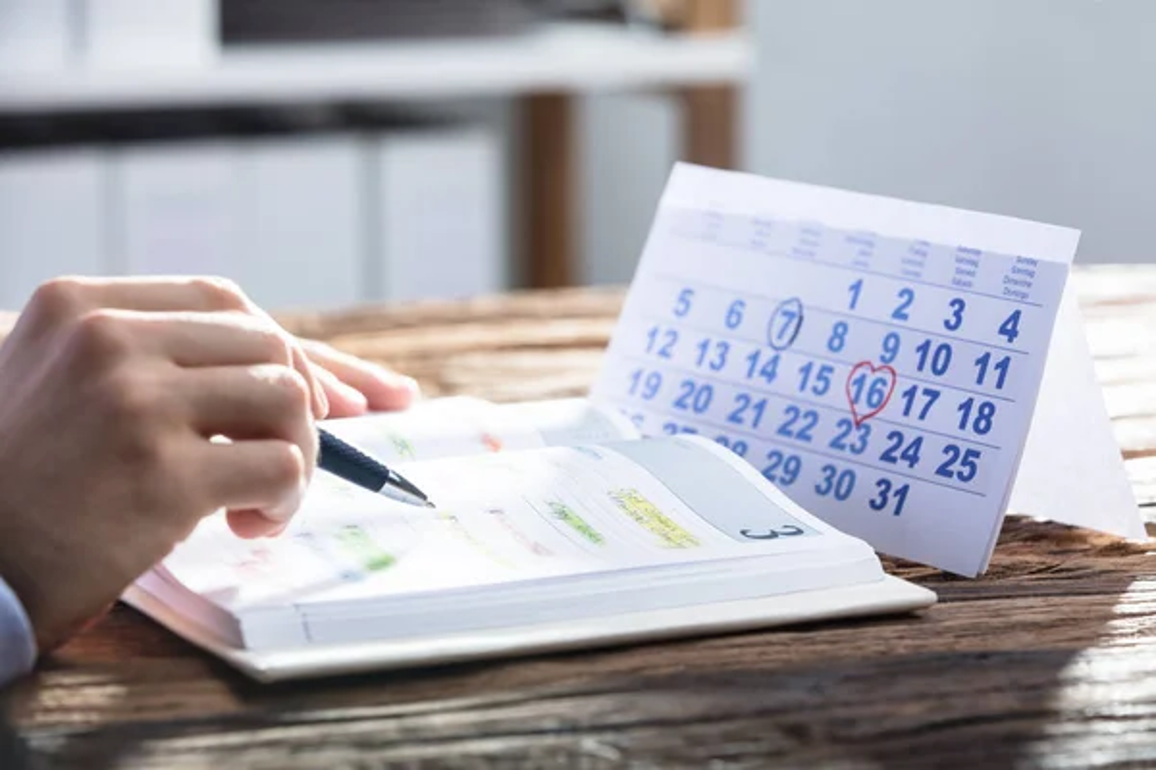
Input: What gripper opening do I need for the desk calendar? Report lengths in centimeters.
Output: roughly 12cm
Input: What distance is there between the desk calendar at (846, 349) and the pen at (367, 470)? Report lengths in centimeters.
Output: The distance is about 16cm.
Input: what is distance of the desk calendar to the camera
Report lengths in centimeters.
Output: Maybe 86cm.
